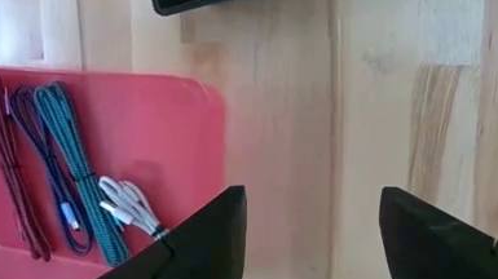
With the gripper as reference, the white connector at x=124, y=203 sits to the left.
The horizontal offset in the image from the tool tip to the pink bin at x=54, y=172 is 203 mm to the left.
Only counting the approach direction, the white connector at x=124, y=203 is forward of the fingertip plane by 204 mm.
